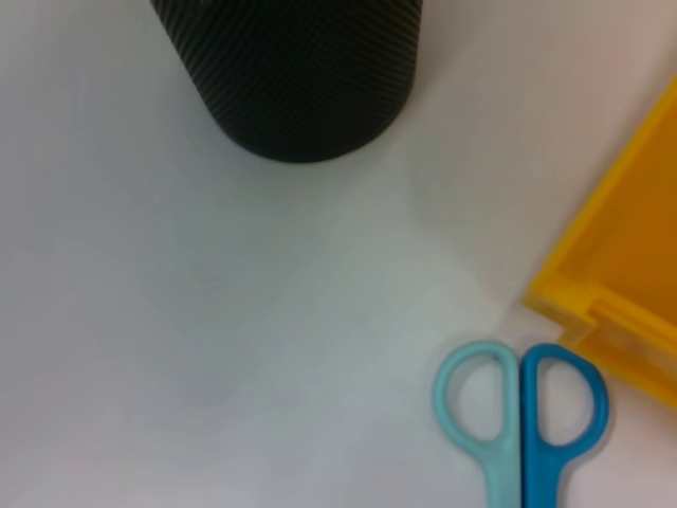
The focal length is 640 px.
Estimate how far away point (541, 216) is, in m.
0.21
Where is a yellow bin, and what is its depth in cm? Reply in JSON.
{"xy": [577, 293], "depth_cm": 14.6}
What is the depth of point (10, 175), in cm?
23.0
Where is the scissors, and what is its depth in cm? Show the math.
Location: (523, 466)
Endpoints: (439, 424), (606, 424)
Size in pixels = 606 - 439 = 167 px
Real size: about 4.9 cm
Depth = focal length * real size / size in pixels = 640 * 4.9 / 167 = 18.8 cm
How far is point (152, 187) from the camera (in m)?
0.23
